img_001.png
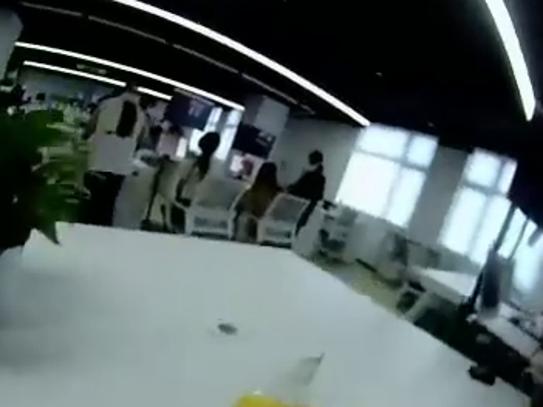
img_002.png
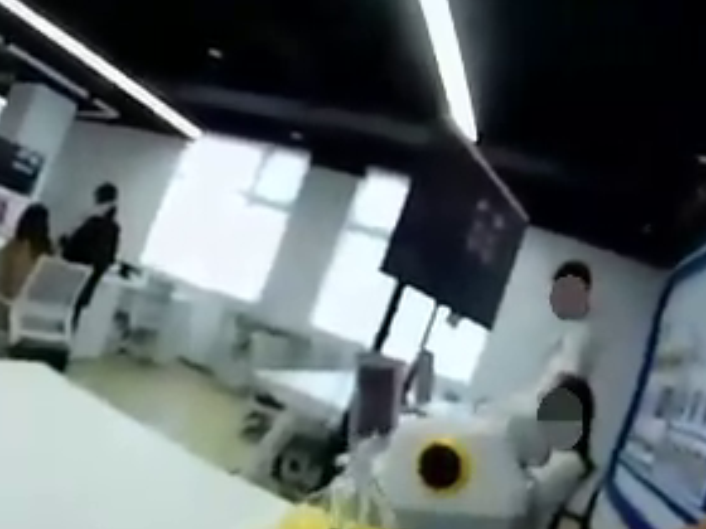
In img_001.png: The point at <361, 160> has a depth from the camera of 5.70 m.
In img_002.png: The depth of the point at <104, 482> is 0.78 m.
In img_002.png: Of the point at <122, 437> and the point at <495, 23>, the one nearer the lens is the point at <122, 437>.
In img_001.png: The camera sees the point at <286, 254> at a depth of 1.37 m.
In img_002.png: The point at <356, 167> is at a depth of 5.34 m.
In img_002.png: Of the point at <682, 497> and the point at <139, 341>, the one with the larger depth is the point at <139, 341>.
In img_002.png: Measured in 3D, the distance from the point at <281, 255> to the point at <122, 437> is 4.23 m.
